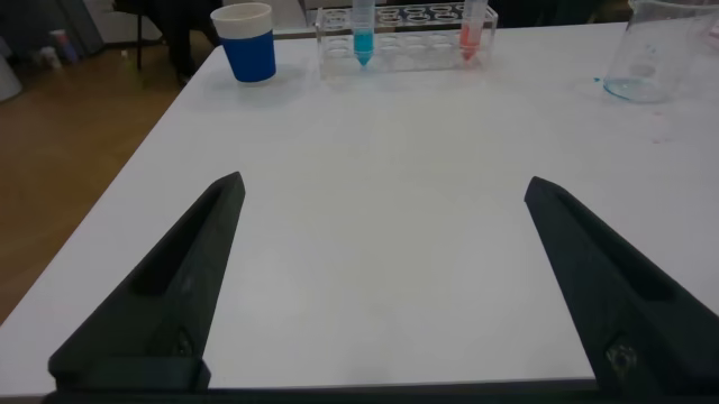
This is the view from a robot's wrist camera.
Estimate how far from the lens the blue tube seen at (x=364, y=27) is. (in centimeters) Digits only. 47.7
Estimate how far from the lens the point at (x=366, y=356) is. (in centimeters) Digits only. 22.2
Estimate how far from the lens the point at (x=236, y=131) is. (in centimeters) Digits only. 42.1
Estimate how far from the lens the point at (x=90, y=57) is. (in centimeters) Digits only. 263.3
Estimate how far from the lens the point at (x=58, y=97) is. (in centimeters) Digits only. 217.4
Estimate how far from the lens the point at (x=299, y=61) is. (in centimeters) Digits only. 56.5
